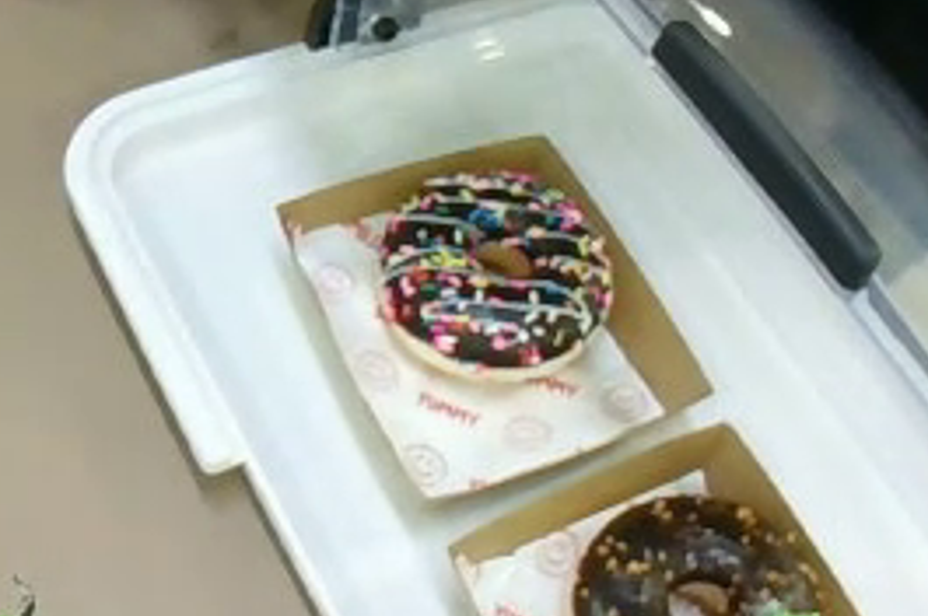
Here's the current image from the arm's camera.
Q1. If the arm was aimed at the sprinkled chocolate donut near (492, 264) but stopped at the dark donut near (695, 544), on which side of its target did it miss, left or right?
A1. right

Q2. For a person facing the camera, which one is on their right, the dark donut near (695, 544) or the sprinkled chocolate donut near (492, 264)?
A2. the sprinkled chocolate donut

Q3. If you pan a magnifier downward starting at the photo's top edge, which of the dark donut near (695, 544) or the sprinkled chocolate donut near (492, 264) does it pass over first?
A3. the sprinkled chocolate donut

